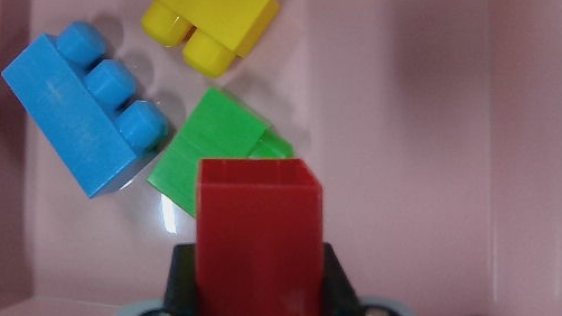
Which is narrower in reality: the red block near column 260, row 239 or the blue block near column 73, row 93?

the red block

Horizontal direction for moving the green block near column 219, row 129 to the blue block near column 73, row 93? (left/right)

left

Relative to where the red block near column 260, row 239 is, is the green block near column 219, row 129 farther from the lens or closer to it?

farther

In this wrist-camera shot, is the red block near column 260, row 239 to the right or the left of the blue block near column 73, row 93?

right

